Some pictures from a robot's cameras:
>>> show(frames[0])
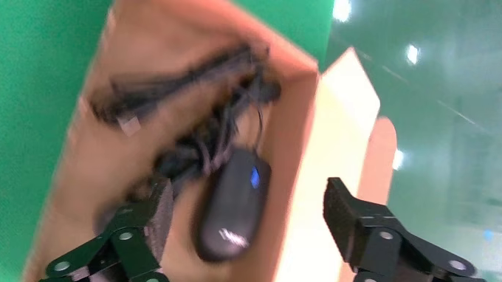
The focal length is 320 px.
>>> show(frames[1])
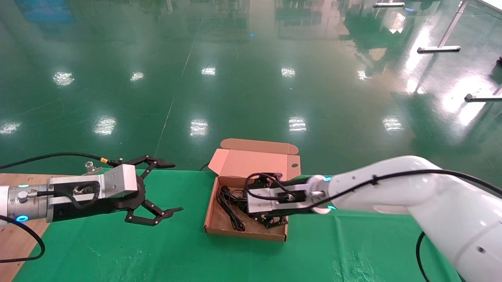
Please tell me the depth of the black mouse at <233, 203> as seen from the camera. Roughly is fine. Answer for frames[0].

Along the camera's viewing axis, the black mouse at <233, 203> is 29 cm out.

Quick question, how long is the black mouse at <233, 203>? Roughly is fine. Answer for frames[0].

At its longest, the black mouse at <233, 203> measures roughly 11 cm.

